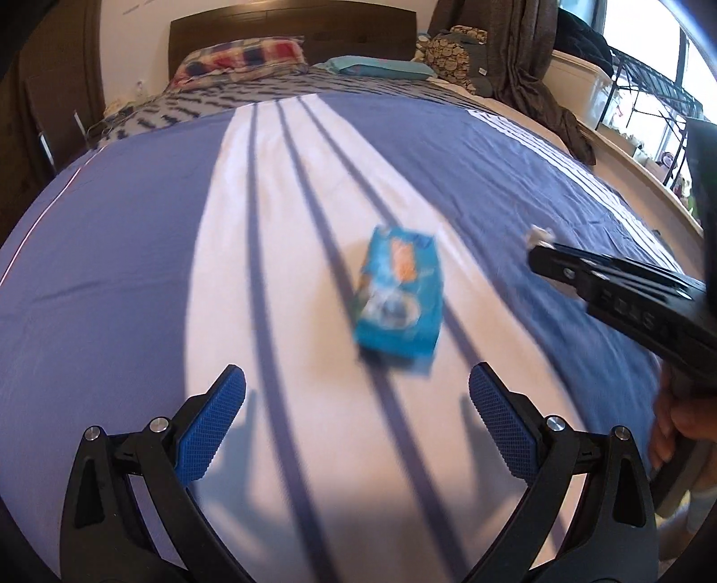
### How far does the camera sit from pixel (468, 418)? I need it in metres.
Estimated at 0.118 metres.

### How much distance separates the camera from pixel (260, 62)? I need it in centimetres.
Roughly 85.2 centimetres from the viewpoint.

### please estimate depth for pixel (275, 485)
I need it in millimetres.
I'd say 93 millimetres.

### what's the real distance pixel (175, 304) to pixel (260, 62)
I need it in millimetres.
I'd say 1275 millimetres.

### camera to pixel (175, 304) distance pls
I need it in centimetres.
14.9 centimetres or so.

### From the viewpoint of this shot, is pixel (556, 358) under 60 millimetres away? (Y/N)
N

